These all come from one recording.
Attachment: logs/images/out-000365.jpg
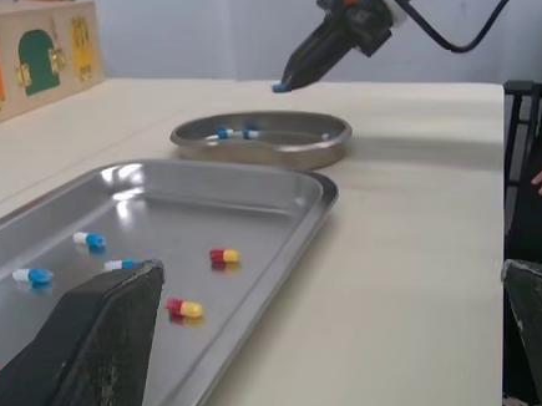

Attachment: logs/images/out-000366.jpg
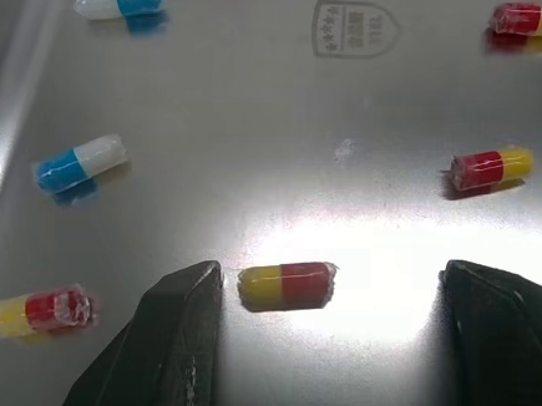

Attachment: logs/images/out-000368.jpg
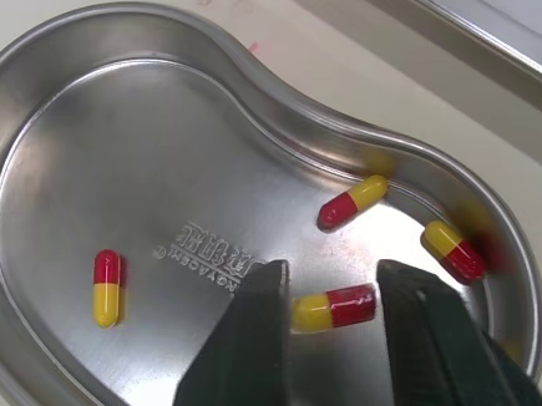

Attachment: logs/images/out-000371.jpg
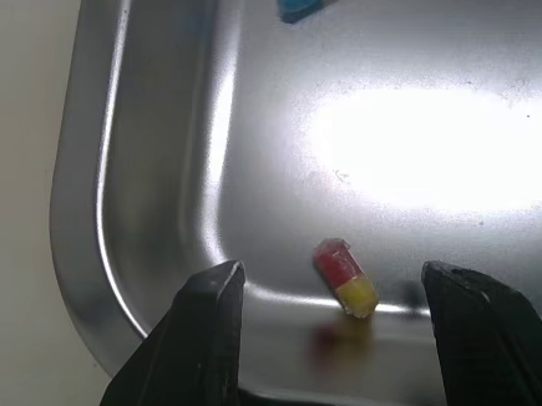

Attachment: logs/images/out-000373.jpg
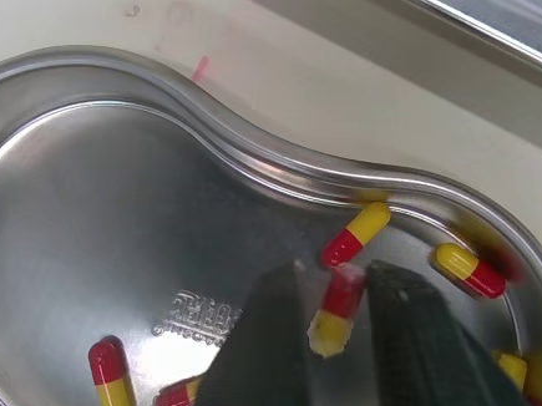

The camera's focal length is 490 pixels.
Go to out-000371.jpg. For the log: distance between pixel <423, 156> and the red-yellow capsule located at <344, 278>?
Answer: 36 mm
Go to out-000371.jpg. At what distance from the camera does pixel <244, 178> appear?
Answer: 125 mm
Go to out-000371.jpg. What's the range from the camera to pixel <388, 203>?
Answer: 118 mm
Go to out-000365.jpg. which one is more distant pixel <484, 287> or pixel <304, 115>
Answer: Pixel <304, 115>
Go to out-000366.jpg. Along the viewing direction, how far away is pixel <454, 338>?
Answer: 96 mm
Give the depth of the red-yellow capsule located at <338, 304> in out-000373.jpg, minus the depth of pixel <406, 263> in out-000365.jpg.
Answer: -178 mm
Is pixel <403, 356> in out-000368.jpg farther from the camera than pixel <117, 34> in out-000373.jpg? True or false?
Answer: False
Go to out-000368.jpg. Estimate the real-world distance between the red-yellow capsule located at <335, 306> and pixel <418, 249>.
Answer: 36 mm
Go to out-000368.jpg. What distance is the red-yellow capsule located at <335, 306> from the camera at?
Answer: 122 mm
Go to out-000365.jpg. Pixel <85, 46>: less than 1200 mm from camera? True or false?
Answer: True
